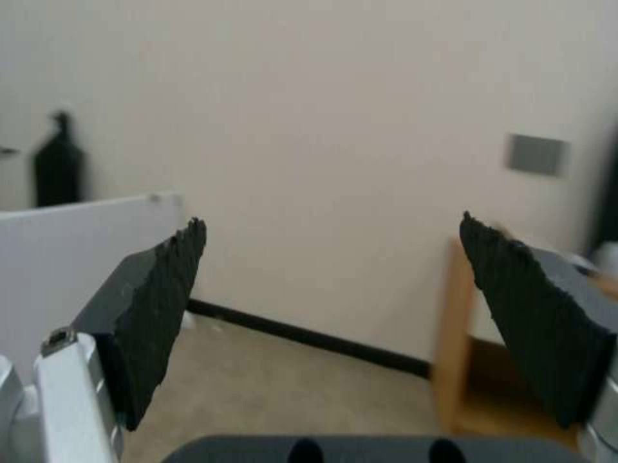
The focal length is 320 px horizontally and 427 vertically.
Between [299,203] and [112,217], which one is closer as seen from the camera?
[112,217]

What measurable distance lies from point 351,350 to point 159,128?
1.088 metres

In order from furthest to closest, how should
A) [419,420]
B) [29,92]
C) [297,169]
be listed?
[29,92], [297,169], [419,420]

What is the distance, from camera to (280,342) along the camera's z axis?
4.313 feet

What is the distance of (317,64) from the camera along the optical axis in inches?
46.36

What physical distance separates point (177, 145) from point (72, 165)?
1.737ft

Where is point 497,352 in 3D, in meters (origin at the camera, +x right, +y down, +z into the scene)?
(0.646, 0.313, 1.076)

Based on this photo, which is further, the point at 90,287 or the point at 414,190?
the point at 414,190

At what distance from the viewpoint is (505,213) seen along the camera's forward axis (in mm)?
1104

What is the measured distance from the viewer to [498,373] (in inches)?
42.82

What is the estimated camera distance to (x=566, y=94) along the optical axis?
1013 mm

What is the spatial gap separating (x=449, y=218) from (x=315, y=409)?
2.285ft

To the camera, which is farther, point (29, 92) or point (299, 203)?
point (29, 92)

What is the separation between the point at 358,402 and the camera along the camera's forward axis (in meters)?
1.064

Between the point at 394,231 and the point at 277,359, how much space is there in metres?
0.586

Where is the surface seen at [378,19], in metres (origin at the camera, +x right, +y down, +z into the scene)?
(0.243, -0.563, 1.109)

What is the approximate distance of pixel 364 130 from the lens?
117.4 cm

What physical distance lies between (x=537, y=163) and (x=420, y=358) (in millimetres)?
672

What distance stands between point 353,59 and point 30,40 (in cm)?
151.8

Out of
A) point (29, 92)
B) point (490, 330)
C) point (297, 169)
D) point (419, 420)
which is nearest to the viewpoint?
point (490, 330)

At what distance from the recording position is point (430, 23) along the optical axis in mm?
1075

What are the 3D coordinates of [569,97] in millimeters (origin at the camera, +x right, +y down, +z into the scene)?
(838, -325, 1013)

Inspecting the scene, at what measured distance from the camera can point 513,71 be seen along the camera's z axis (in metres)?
1.039
